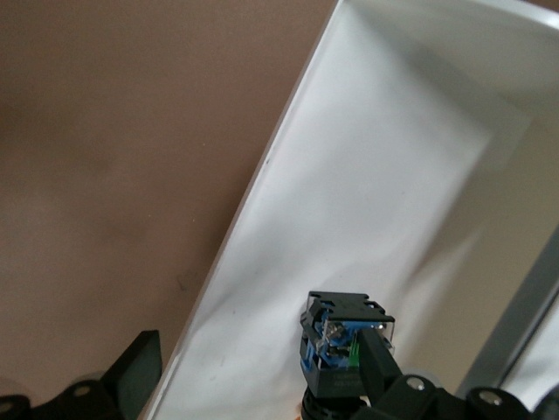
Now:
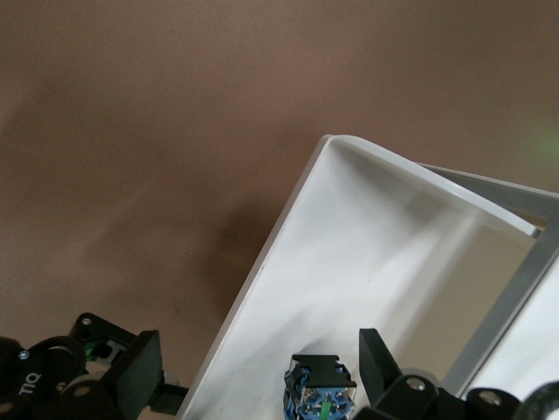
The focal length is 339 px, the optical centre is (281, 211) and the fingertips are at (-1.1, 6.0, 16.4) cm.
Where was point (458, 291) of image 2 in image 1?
[517, 207]
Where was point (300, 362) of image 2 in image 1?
[320, 298]
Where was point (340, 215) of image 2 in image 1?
[365, 100]
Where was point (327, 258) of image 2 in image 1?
[350, 159]
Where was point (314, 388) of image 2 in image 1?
[338, 322]
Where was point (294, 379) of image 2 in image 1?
[313, 315]
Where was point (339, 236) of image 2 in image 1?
[364, 129]
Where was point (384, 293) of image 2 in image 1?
[422, 212]
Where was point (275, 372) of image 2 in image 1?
[288, 313]
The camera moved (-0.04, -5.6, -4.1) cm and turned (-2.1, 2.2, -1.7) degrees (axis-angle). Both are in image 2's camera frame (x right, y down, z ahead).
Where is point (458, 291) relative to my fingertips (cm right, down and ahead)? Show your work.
In image 1: (517, 207)
Lens distortion: small
With the camera's turn undone = (517, 207) rotated by (2.1, -2.2, 1.7) degrees = (499, 201)
Parallax in y = 201 - 291 = -90 px
Pixels from centre = 201 - 211 = -10 px
Depth = (focal length × move down - pixels from centre × move ahead) / parallax = (339 × (-5.6) - (-10) × (-4.1)) / (-90) = (-1898.4 - 41) / (-90) = -1939.4 / (-90) = 21.5 cm
Right of the camera ≈ 11.3 cm
Down from the camera ≈ 5.2 cm
Offset = (right, down, depth) - fingertips = (11.3, 5.2, 21.5) - (-1.1, 6.0, 16.4) = (12.4, -0.8, 5.1) cm
Between the fingers? no
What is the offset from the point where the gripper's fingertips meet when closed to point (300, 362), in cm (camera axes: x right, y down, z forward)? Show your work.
In image 1: (320, 298)
Lens distortion: small
With the camera's turn undone = (320, 298) rotated by (2.1, -2.2, 1.7) degrees = (304, 286)
Parallax in y = 286 - 362 = -76 px
Pixels from centre = 286 - 211 = 75 px
Depth = (focal length × move down - pixels from centre × move ahead) / parallax = (339 × (-5.6) - 75 × (-4.1)) / (-76) = (-1898.4 - (-307.5)) / (-76) = -1590.9 / (-76) = 20.9 cm
Right of the camera = (x - centre x) × depth / focal length = (300 - 281) × 20.9 / 339 = 1.2 cm
Down from the camera = (y - centre y) × depth / focal length = (362 - 211) × 20.9 / 339 = 9.3 cm
Offset = (right, down, depth) - fingertips = (1.2, 9.3, 20.9) - (-1.1, 6.0, 16.4) = (2.3, 3.3, 4.5) cm
Between the fingers? no
